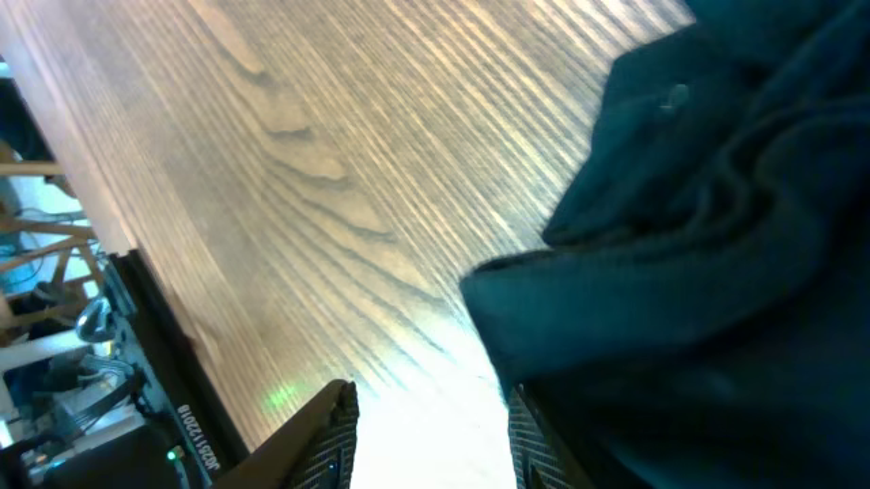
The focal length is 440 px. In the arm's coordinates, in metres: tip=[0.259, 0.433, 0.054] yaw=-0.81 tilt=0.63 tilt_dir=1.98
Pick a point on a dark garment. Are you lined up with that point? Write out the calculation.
Dark garment: pixel (681, 323)
Spot straight below the gripper: (538, 314)
Gap right in the picture ~ 0.042 m
Gap up in the picture ~ 0.015 m (measured parallel to the ground, though from here the point appears below the landing spot)
Picture right, in the arm's axes = (cos(yaw), sin(yaw)) = (cos(-0.81), sin(-0.81)) = (0.689, -0.724)
Picture up, in the arm's axes = (-sin(yaw), cos(yaw)) = (0.724, 0.689)
Move = gap right * picture right + gap up * picture up = 0.042 * (0.689, -0.724) + 0.015 * (0.724, 0.689) = (0.040, -0.020) m
New position = tip + move = (0.259, 0.433) + (0.040, -0.020) = (0.299, 0.413) m
Distance to move = sqrt(0.040**2 + (-0.020)**2) = 0.045 m
Lined up (within 0.02 m)? 0.045 >= 0.02, so no
